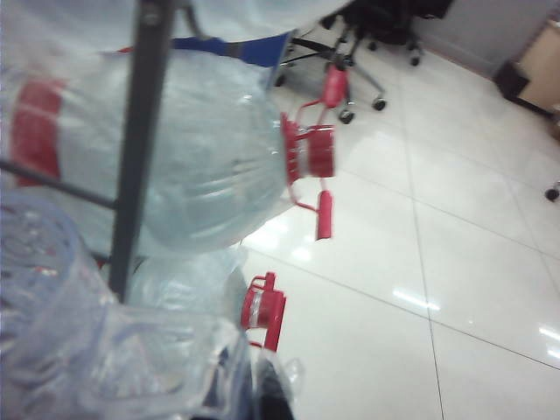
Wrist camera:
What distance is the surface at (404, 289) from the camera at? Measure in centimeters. 121.7 centimeters
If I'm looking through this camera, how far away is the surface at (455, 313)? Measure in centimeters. 121.6 centimeters
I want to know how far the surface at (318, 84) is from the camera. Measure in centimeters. 211.5 centimeters
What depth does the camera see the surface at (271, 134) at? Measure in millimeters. 438 millimeters
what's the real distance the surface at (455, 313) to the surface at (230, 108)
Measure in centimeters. 106.9 centimeters
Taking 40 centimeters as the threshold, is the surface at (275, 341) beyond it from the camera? Yep
